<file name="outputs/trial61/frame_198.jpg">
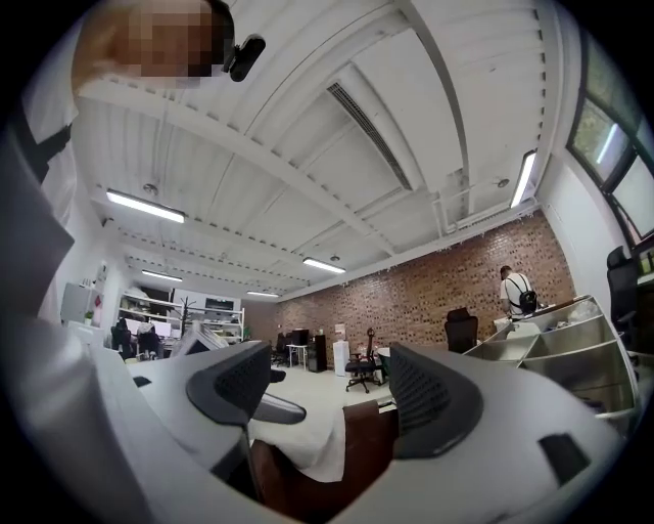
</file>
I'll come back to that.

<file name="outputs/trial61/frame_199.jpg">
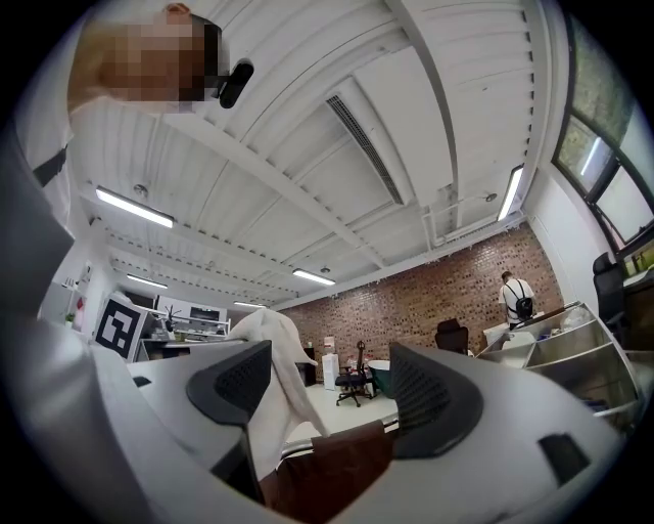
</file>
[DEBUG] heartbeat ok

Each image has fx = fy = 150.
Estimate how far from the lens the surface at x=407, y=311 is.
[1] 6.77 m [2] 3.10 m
2
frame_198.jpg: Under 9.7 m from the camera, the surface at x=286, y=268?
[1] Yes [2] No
1
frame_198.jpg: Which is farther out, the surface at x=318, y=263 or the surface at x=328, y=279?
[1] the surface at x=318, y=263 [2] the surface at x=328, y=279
2
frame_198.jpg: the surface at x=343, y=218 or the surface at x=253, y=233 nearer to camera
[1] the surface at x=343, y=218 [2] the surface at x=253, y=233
1
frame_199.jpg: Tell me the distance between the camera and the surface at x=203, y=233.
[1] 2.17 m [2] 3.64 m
1
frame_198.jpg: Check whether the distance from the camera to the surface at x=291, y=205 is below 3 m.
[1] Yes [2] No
1
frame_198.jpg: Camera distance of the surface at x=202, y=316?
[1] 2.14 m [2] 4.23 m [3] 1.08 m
2
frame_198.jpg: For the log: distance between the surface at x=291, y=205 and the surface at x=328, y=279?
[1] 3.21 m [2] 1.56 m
1
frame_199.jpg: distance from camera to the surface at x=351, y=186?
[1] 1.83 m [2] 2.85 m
1
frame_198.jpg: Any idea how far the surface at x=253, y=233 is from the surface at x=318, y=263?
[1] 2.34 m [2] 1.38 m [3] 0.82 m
2
